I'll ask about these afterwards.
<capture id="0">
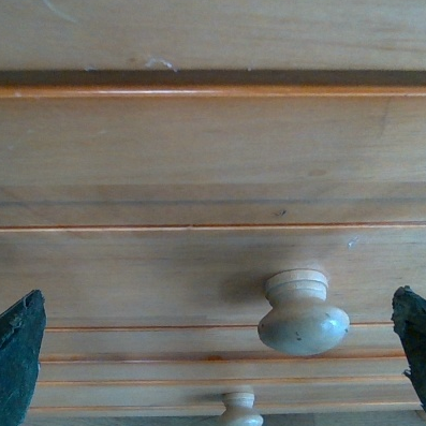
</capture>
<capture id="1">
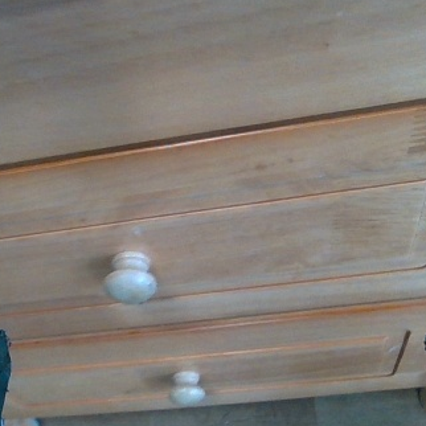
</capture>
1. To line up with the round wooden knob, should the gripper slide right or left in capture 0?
Right.
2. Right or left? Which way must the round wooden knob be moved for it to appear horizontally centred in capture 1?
Right.
